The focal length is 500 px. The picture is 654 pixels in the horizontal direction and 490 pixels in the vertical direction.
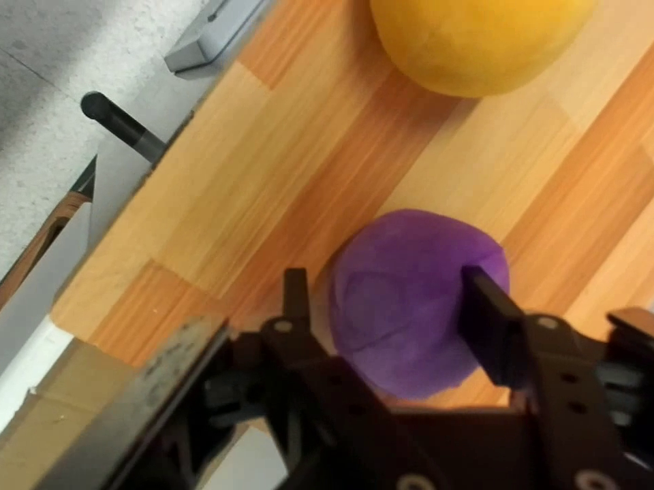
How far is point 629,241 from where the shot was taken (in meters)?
0.247

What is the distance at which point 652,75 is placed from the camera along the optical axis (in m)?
0.224

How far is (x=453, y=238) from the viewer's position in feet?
0.563

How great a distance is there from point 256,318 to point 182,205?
0.168 feet

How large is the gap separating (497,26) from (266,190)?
87 mm

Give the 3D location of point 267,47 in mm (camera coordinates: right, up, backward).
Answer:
(-20, 65, -164)

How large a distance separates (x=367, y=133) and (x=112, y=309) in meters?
0.110

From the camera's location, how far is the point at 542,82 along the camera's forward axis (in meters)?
0.205

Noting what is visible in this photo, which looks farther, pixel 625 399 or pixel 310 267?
pixel 310 267

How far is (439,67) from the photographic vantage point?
15.4cm

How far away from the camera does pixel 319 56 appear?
171 millimetres

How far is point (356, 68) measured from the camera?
6.93 inches

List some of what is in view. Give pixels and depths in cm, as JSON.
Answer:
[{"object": "purple toy", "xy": [400, 306], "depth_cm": 16.3}]

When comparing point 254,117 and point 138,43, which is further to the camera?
point 138,43

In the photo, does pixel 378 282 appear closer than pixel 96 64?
Yes

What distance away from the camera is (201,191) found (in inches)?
6.64

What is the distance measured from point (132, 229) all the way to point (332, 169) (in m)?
0.073

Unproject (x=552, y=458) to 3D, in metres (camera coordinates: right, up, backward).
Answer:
(0.034, -0.032, -0.077)
